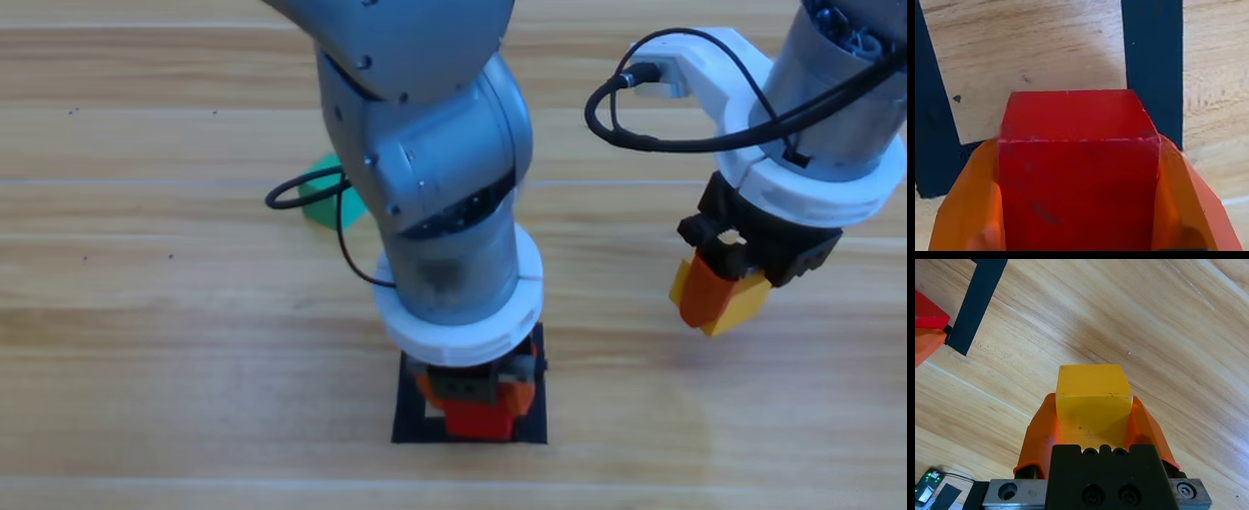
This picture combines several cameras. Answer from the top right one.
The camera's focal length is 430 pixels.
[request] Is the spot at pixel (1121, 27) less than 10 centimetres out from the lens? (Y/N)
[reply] N
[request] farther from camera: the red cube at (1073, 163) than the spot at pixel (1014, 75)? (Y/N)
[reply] N
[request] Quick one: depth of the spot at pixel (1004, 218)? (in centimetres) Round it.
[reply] 11 centimetres
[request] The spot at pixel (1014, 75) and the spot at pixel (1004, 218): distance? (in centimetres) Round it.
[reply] 5 centimetres
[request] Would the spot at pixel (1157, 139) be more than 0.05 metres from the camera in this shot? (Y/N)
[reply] Y
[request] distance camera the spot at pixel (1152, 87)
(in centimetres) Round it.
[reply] 15 centimetres
